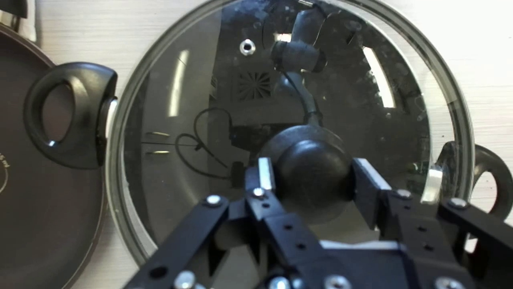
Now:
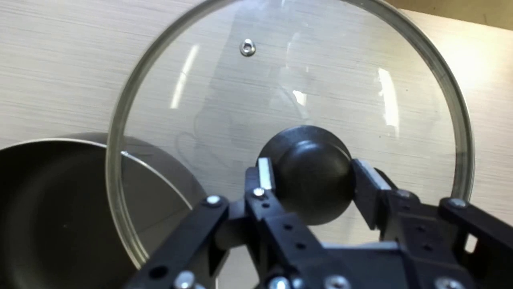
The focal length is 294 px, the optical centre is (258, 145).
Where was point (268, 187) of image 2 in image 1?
moved
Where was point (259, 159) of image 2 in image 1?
moved
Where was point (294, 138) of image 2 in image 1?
moved
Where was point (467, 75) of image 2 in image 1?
out of view
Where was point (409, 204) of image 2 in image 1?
on the gripper
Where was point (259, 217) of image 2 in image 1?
on the gripper
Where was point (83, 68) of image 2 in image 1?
out of view
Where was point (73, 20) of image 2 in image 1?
out of view
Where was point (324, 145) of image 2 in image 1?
moved
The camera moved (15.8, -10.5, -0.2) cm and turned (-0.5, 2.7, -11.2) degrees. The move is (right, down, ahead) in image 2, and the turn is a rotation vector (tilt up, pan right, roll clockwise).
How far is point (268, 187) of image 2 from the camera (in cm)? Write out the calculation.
In image 1: it moved, so can't triangulate
Estimated depth ≈ 13.3 cm
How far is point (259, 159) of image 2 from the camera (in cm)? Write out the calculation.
In image 1: it moved, so can't triangulate
Estimated depth ≈ 16.2 cm
